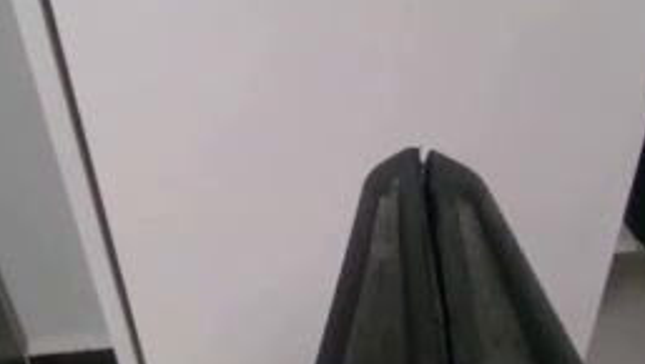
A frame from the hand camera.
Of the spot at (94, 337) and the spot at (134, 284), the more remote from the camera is the spot at (94, 337).
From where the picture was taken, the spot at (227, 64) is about 0.308 meters away.
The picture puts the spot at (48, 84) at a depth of 0.308 meters.
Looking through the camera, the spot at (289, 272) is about 0.377 meters away.
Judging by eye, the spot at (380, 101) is 0.323 meters from the camera.
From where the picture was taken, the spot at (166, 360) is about 0.408 meters away.
